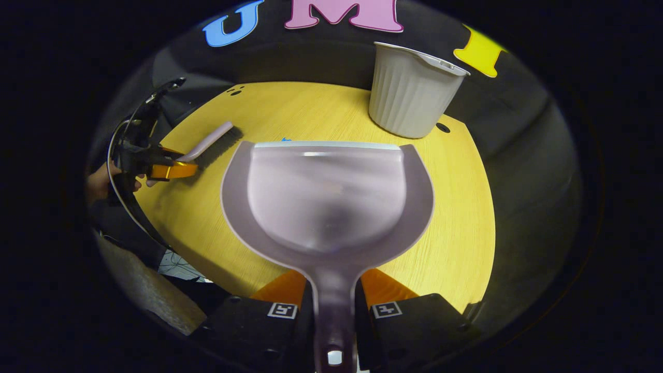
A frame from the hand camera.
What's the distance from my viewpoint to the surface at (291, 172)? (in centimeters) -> Approximately 18.3cm.
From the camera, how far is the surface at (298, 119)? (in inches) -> Approximately 15.2in.
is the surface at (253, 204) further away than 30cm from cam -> No.
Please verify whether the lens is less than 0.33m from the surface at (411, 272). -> Yes.
